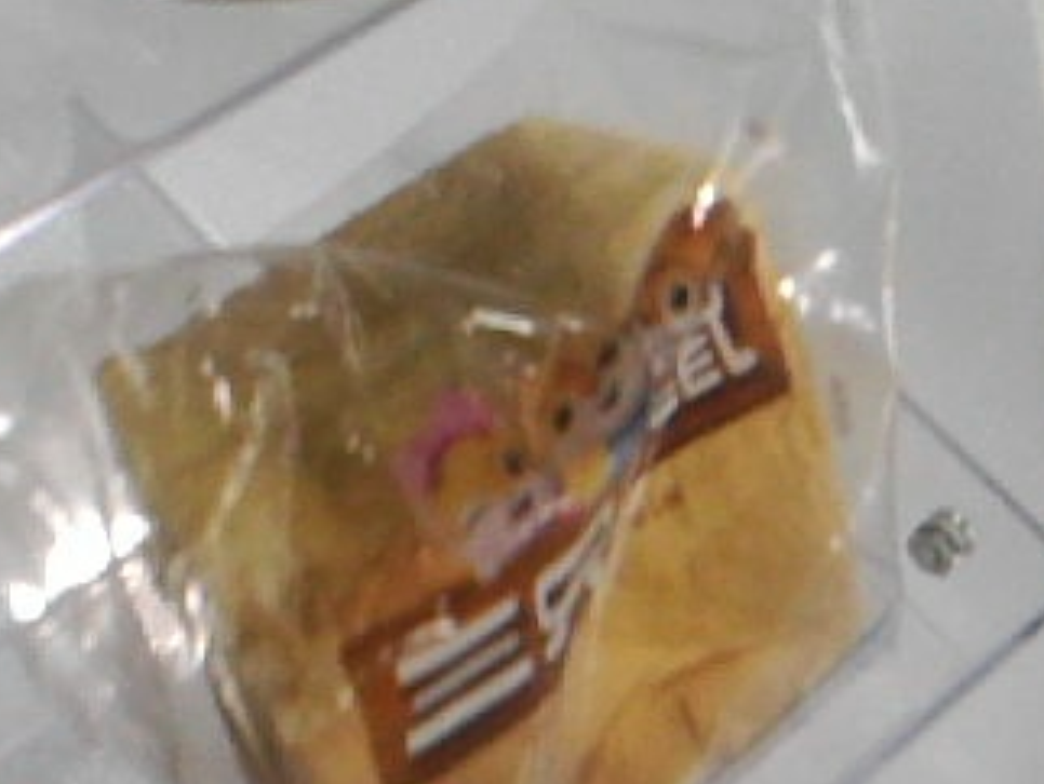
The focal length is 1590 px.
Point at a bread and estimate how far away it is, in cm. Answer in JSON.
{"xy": [504, 516], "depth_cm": 15.2}
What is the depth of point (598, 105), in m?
0.40
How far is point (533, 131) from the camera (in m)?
0.17
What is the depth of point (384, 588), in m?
0.15
